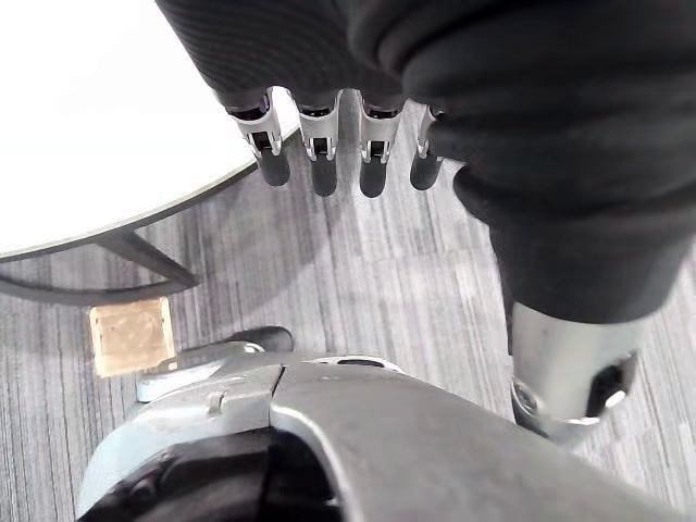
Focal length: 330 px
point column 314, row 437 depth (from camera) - 0.10 meters
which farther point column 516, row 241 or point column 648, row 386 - Point column 648, row 386
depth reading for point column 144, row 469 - 0.10 meters
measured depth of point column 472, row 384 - 0.62 meters
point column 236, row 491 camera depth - 0.10 meters
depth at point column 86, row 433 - 0.54 meters
